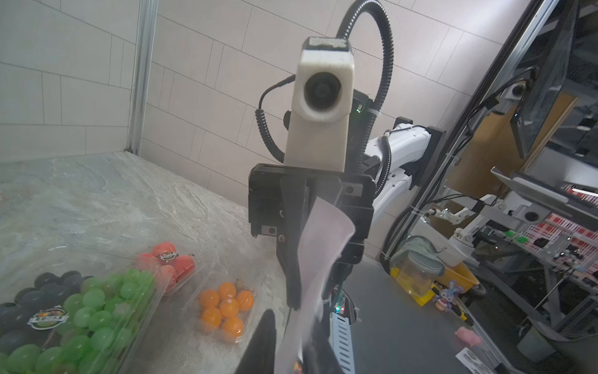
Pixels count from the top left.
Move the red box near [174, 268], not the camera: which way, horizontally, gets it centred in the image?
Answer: right
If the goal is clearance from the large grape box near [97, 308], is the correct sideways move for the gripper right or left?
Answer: right
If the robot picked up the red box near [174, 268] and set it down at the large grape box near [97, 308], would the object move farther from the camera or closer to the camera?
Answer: closer
